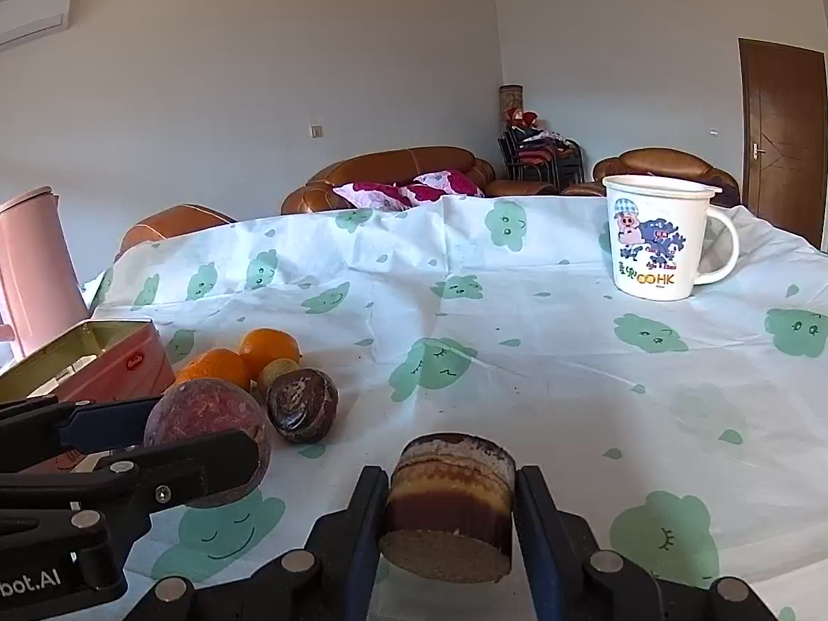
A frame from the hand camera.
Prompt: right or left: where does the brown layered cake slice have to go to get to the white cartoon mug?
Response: Right

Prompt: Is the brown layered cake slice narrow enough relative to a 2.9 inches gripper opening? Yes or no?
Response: Yes

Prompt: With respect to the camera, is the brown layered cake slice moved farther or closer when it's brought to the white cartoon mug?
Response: Farther

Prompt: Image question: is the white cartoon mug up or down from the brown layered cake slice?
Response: Up

